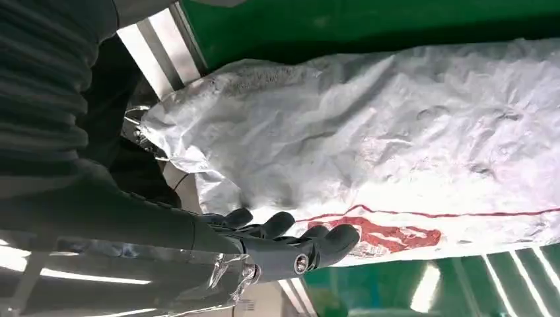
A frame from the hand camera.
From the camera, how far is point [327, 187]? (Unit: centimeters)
29.5 cm.

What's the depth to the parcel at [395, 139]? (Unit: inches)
11.2 in.

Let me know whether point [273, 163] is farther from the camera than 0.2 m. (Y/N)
Y.

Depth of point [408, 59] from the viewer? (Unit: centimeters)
27.8 cm.

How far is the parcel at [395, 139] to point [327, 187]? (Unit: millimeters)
83 mm.

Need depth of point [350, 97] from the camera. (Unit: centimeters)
28.4 cm.

